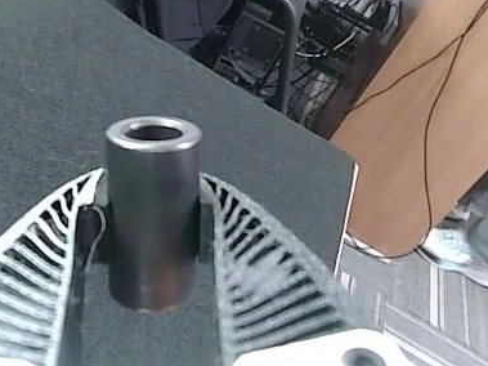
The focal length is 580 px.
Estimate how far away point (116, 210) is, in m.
0.12
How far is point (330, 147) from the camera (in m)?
0.45
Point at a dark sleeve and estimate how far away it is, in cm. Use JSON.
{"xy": [151, 210], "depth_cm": 11.6}
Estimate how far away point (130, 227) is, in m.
0.12
